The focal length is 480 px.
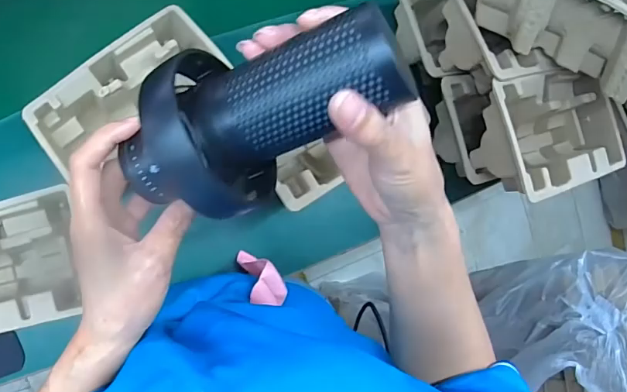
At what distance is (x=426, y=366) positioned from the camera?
33.0cm

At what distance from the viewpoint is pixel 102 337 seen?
0.262 meters

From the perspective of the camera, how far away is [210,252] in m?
0.607

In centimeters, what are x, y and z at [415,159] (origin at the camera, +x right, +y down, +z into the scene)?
(5.5, -2.0, 25.0)

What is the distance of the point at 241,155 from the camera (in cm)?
24.9

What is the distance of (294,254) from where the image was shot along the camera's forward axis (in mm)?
666

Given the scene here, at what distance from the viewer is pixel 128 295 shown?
0.860 feet

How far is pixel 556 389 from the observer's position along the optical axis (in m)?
0.736

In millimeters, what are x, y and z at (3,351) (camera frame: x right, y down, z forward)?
(-397, 202, 498)

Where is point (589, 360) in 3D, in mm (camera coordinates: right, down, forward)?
(418, 214, 578)

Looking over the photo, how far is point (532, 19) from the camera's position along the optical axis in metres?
0.448

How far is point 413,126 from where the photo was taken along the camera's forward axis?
0.858 feet
